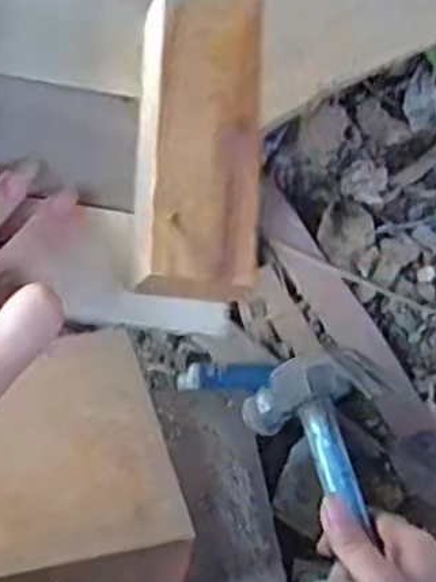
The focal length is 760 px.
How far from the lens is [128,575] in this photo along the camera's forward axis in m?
0.574

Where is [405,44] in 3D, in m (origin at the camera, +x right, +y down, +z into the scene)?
(0.230, -0.305, 1.015)

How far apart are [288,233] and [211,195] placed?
71.7cm

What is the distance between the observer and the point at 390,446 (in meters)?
0.883

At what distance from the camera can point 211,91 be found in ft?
1.012

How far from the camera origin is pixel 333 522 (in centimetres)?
42.2

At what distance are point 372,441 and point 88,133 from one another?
0.655 m

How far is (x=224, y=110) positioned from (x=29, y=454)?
15.64 inches

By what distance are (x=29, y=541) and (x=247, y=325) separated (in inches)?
18.69

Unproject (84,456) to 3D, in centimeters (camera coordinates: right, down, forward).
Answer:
(-11.0, 13.7, 61.2)

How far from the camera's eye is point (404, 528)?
0.442 meters

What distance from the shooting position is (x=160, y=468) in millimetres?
601

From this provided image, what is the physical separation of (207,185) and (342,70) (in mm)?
748

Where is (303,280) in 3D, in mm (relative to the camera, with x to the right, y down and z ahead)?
(106, -11, 989)

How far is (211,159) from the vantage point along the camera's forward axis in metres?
0.304

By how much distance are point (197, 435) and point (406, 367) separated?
30.0cm

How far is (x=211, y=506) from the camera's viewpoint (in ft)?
2.378

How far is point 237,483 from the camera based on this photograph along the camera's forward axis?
746mm
